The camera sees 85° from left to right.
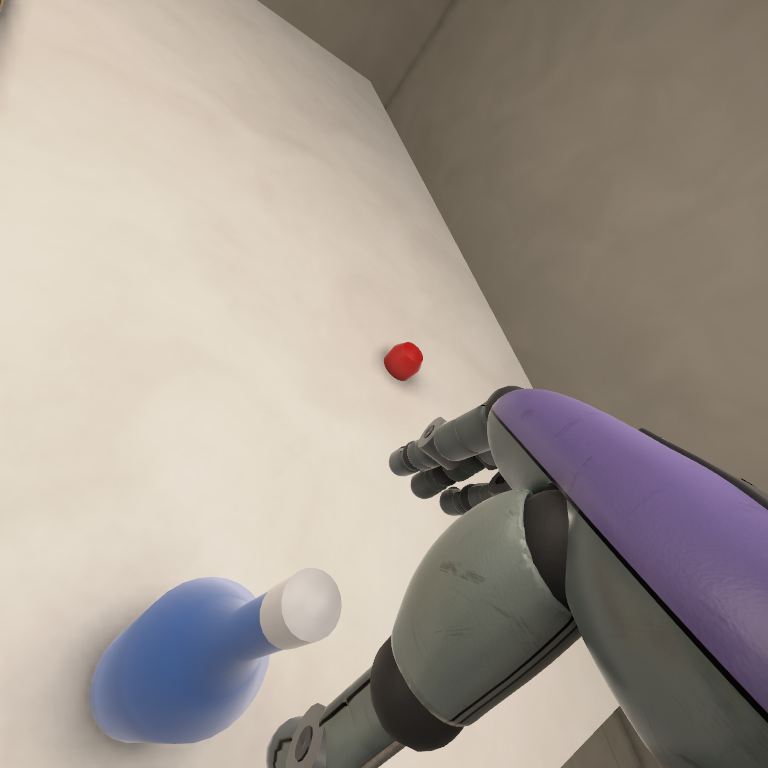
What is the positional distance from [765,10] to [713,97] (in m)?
0.318

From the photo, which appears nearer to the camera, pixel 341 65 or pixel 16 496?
pixel 16 496

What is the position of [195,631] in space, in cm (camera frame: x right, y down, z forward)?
(-11.9, 15.6, 26.2)

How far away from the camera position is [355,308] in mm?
990

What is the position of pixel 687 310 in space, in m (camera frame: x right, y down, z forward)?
(1.291, -0.313, 1.762)

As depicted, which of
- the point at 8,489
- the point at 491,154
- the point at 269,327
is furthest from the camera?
the point at 491,154

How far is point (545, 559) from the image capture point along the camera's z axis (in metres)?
0.073

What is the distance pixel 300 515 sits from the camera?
2.016ft

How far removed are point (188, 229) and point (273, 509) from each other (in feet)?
1.848

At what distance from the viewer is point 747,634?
0.045 m

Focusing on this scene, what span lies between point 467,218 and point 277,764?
2.945m

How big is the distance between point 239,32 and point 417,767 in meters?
2.083

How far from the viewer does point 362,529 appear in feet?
2.184

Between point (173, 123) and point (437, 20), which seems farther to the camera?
point (437, 20)

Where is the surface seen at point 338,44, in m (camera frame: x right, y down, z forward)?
(-0.334, -2.493, 3.042)

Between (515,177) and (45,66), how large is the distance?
7.538 feet

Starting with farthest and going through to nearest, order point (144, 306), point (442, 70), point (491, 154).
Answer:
point (442, 70) > point (491, 154) > point (144, 306)

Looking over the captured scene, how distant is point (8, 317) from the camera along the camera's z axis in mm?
522

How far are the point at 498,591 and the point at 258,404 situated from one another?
2.111ft

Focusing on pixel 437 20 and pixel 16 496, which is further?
pixel 437 20

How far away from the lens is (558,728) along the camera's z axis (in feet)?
2.244

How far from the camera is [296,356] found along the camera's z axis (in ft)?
2.581

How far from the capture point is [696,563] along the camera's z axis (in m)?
0.053
